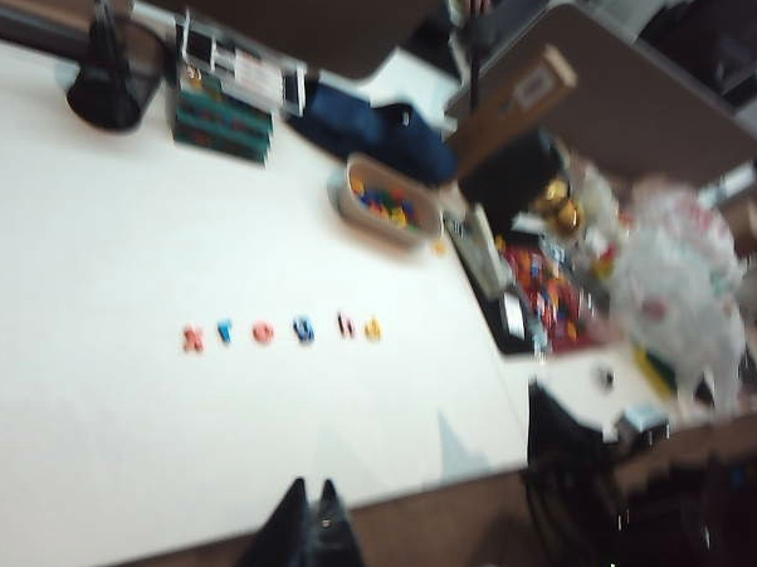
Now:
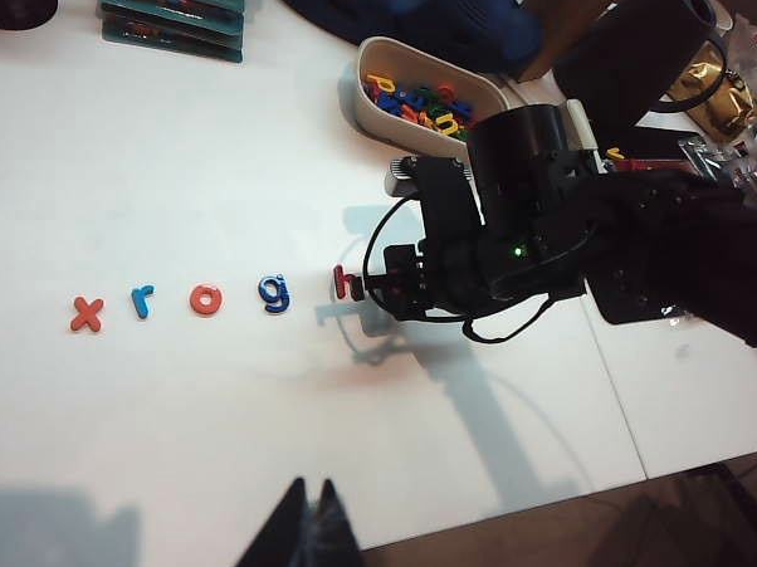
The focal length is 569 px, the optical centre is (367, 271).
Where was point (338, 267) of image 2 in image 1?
[339, 313]
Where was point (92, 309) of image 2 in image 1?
[196, 335]
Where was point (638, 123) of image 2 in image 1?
[513, 225]
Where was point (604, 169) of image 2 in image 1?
[498, 256]
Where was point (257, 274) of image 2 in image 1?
[292, 316]
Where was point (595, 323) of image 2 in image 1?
[497, 361]
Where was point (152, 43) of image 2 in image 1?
[207, 149]
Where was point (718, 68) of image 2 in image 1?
[563, 190]
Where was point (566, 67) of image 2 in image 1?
[467, 182]
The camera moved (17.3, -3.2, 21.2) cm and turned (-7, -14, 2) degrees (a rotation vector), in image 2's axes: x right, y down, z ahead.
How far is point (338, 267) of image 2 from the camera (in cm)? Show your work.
In image 1: (339, 313)
Lens distortion: small
With the camera's turn undone = (339, 313) rotated by (7, 14, -2) degrees = (480, 242)
Disparity in x = 480 − 338 = 142 px
Pixels from centre = 480 − 367 = 113 px
Depth = (focal length × move right − pixels from centre × move ahead) / disparity = (569 × 17.3 − 113 × 21.2) / 142 = (9843.7 − 2395.6) / 142 = 7448.1 / 142 = 52.5 cm
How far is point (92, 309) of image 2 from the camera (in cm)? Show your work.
In image 1: (196, 335)
Lens distortion: small
With the camera's turn undone = (196, 335) rotated by (7, 14, -2) degrees = (342, 267)
Disparity in x = 342 − 92 = 250 px
Pixels from centre = 342 − 367 = -25 px
Depth = (focal length × move right − pixels from centre × move ahead) / disparity = (569 × 17.3 − (-25) × 21.2) / 250 = (9843.7 − (-530)) / 250 = 10373.7 / 250 = 41.5 cm
